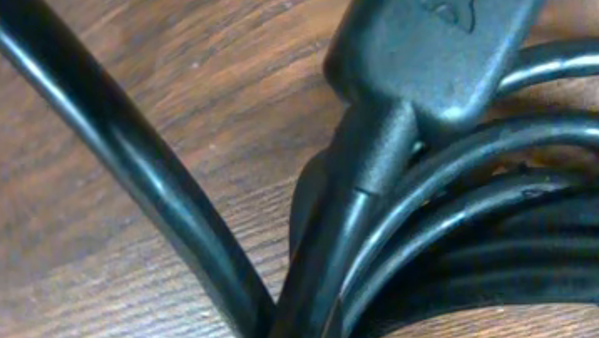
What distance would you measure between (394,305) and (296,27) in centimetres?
5.1

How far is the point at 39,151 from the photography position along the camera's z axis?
11.7cm

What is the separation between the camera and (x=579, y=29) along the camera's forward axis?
3.47 inches

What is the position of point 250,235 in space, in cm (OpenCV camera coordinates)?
(-1.0, 1.3, 10.9)

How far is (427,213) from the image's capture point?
0.275 feet

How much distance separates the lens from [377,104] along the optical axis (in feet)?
0.216

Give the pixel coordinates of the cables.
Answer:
[584, 226]

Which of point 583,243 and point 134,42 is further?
point 134,42

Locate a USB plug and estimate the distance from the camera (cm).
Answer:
(460,0), 6.3 cm

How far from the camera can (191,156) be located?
10.8cm

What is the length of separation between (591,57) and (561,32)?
0.013 m

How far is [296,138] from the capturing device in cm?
10.3

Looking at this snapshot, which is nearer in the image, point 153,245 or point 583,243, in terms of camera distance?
point 583,243

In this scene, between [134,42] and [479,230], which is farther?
[134,42]

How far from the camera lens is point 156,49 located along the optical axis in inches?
4.17

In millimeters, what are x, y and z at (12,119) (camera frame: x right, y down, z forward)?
(-60, -10, 117)

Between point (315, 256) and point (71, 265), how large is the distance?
0.074 meters

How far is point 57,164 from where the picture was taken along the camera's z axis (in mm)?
116
